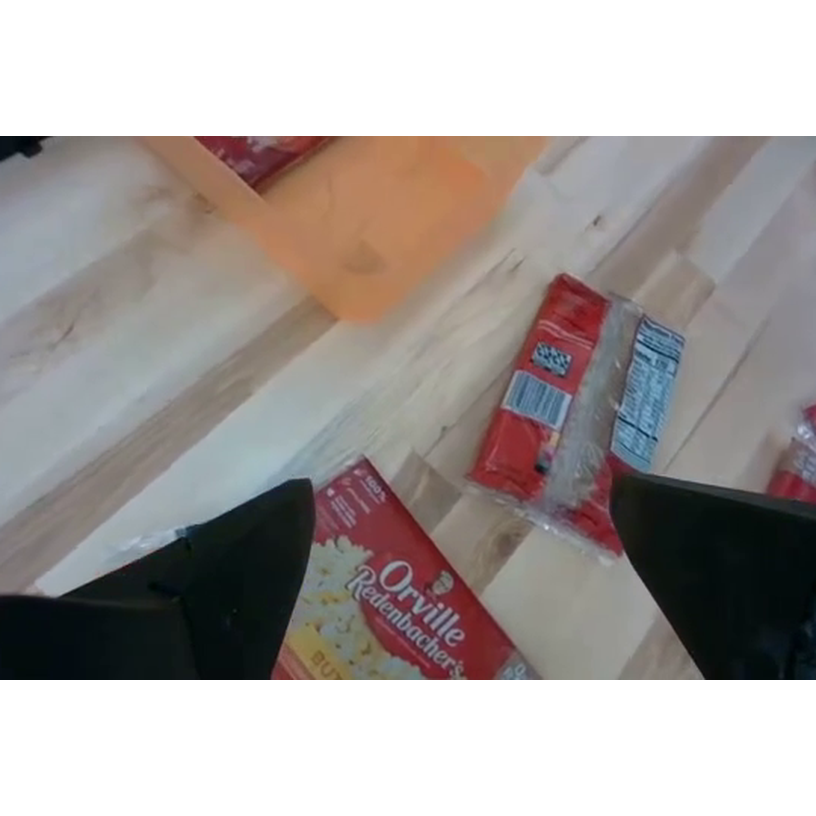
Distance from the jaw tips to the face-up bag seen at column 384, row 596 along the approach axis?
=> It's 120 mm.
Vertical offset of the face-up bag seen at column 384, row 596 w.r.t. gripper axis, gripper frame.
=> Around 130 mm down, I think.
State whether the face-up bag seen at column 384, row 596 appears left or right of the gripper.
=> It's left for the face-up bag seen at column 384, row 596.
